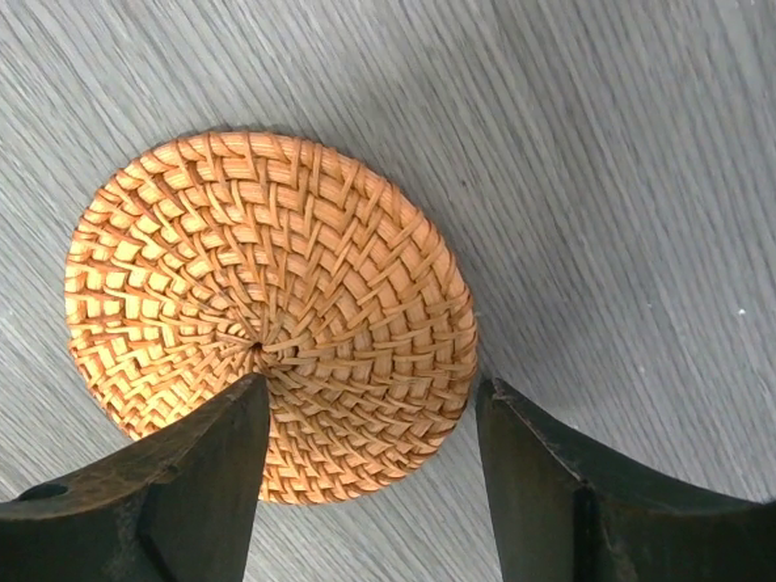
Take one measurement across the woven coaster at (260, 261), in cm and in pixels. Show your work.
Real size ≈ 10.5 cm
Edge pixels: (80, 221), (464, 404)
Apparent size = sqrt((464 - 80)^2 + (404 - 221)^2) = 425 px
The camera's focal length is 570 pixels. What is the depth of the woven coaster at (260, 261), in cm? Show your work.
Distance = focal length * real size / apparent size = 570 * 10.5 / 425 = 14.1 cm
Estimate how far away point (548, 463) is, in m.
0.090
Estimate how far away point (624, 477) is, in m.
0.083
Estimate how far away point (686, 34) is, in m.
0.107
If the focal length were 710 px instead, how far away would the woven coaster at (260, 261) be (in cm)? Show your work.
Distance = focal length * real size / apparent size = 710 * 10.5 / 425 = 17.5 cm
